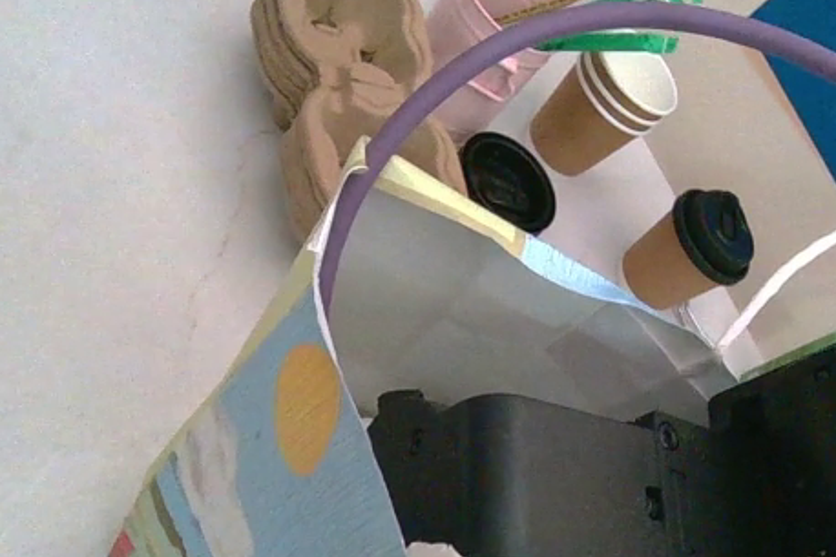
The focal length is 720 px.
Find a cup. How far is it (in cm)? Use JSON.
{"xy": [617, 95], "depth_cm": 56.6}
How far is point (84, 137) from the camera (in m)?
0.412
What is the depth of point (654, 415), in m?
0.175
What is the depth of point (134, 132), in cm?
43.2
